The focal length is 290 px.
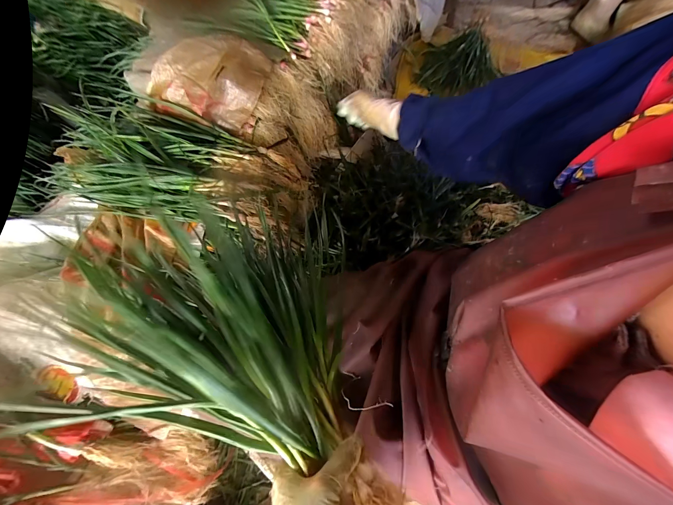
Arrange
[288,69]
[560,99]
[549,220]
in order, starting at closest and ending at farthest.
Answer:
[549,220], [560,99], [288,69]

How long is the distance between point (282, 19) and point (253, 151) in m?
0.388

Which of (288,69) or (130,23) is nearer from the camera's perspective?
(288,69)

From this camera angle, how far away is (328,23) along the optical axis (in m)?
0.708

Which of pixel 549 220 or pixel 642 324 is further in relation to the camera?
pixel 549 220

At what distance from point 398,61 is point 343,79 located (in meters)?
0.464

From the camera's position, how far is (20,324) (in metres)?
0.530

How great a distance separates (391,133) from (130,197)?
21.93 inches

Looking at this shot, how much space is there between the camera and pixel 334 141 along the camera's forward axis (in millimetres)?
897

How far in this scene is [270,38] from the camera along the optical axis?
73.7 cm

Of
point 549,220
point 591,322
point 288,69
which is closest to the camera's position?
point 591,322

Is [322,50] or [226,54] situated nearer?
[226,54]

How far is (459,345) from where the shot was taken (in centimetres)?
27.9

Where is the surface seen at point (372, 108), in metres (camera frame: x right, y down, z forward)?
(0.069, -0.273, 0.544)

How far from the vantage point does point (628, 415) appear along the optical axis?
0.427 feet

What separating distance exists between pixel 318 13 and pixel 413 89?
57.3 centimetres

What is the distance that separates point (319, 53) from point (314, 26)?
0.057 metres

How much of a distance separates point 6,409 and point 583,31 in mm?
2392

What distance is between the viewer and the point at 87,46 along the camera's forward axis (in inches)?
39.17

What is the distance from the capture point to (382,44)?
918mm

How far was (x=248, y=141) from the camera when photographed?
664 millimetres

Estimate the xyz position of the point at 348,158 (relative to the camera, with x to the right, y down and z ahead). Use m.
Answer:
(0.040, -0.306, 0.931)

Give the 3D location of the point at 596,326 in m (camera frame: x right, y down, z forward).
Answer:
(0.141, 0.040, 0.156)
